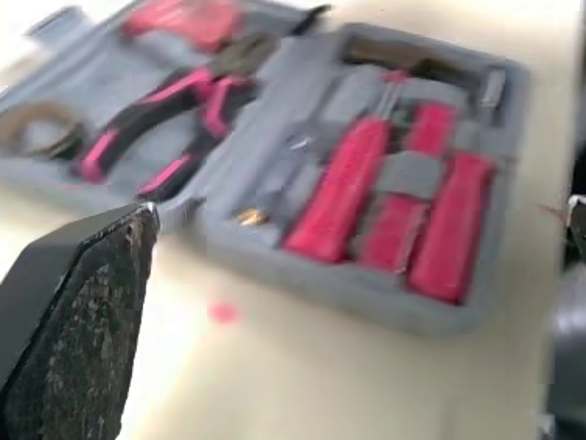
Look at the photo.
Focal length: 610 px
depth reading for pixel (240, 296) (cm) ... 23.7
pixel (38, 384) z distance from camera (cm) ... 6.2
pixel (352, 272) depth estimate (cm) ... 23.0
closer: pixel (297, 56) or pixel (122, 153) ... pixel (122, 153)
depth gap pixel (78, 123) vs pixel (97, 230) (cm) ... 20.4
real distance pixel (38, 384) to pixel (78, 123) (cm) ... 24.4
pixel (352, 272) to pixel (240, 296) dist (cm) ... 4.4
estimated 3D distance, pixel (122, 153) to pixel (97, 230) (cm) ... 20.2
